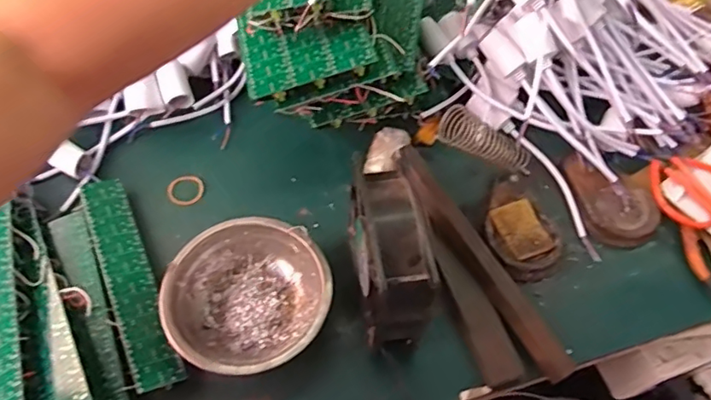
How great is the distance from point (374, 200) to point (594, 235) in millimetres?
245

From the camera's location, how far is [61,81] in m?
0.27

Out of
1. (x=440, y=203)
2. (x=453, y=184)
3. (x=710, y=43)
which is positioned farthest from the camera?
(x=710, y=43)

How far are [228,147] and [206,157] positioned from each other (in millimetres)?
24

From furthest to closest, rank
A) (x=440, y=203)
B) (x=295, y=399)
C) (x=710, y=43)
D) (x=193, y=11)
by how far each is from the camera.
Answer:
(x=710, y=43) > (x=440, y=203) > (x=295, y=399) > (x=193, y=11)

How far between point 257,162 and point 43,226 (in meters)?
0.20

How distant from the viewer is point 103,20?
266 millimetres

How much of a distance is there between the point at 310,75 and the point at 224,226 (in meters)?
0.15

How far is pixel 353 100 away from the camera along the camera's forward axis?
0.50 meters

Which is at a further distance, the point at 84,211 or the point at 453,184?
the point at 453,184

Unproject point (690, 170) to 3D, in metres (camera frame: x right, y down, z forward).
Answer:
(0.328, -0.029, 0.534)

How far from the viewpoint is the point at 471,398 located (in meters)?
0.43

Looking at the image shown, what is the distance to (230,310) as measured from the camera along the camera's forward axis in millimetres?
451

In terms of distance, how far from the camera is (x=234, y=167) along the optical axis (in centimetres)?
53.1

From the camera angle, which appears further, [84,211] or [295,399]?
[84,211]

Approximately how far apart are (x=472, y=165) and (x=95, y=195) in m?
0.35

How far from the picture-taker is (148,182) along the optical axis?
525 millimetres

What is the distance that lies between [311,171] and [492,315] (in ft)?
0.71

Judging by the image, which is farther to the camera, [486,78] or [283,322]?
[486,78]

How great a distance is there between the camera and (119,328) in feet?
1.38

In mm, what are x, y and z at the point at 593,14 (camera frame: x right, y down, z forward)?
(232, -181, 532)

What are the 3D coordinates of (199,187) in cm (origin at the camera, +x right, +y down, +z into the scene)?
(-15.0, -1.2, 52.3)

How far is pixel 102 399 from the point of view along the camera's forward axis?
397 mm
